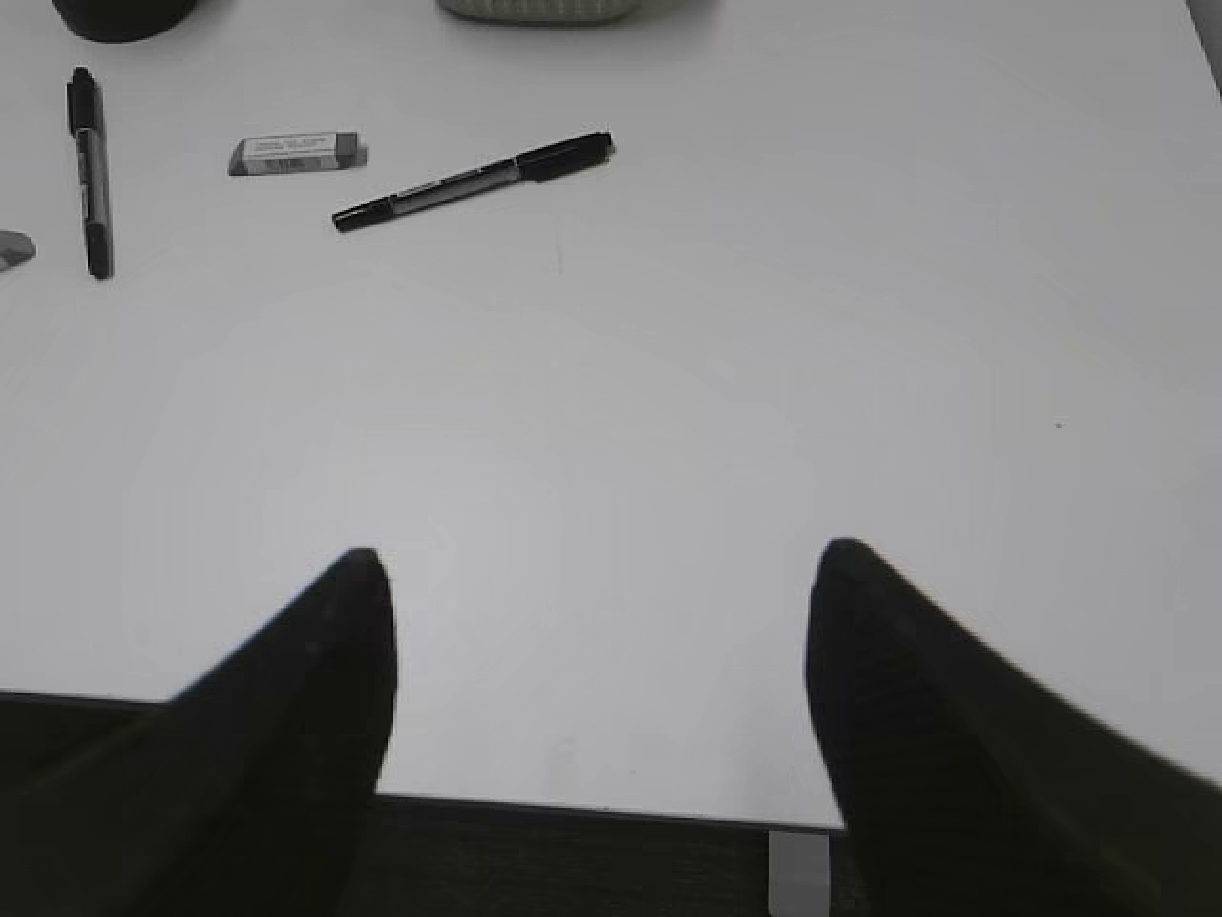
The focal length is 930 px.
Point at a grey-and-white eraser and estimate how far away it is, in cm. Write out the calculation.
Position in the image: (287, 153)
Opposite edges: (232, 158), (358, 149)
Apparent size = √((358 - 232)² + (158 - 149)²) = 126 px
Actual size ≈ 6.0 cm
Depth = focal length × actual size / apparent size = 930 × 6.0 / 126 = 44.3 cm
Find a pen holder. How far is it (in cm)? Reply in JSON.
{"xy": [121, 27], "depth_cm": 50.1}
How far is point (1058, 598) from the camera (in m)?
0.346
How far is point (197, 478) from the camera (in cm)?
37.6
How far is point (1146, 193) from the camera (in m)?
0.443
